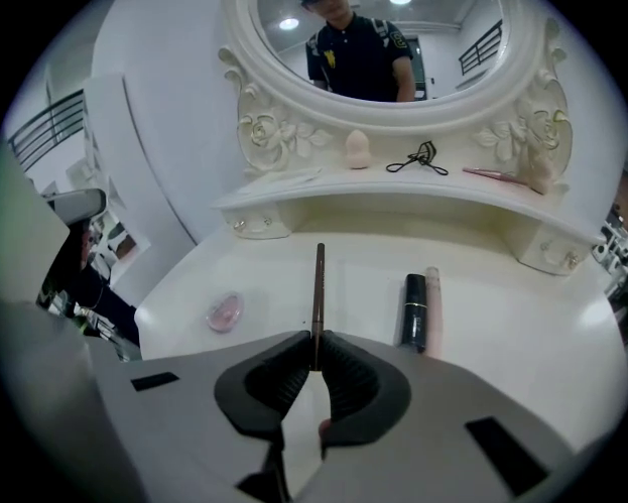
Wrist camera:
Of the two, the point at (287, 288) and the pale pink tube located at (431, 288), which one is farther back? Format: JSON
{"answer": "point at (287, 288)"}
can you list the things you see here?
there's a white vanity with a mirror and small drawers, a brown pencil-like stick in the gripper, a black tube, a pale pink tube, a small pink item, a beauty sponge, a black eyelash curler and a makeup brush.
Which object lies further away from the lens, the raised shelf located at (384, 178) or the point at (398, 209)? Format: JSON
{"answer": "point at (398, 209)"}
how far away is the point located at (356, 150) from the camera in this shot
(in m) Format: JSON
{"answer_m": 0.20}
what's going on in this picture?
a gripper is holding a thin brown pencil-like stick over a white vanity table with makeup items on it, and a person shows in the mirror.
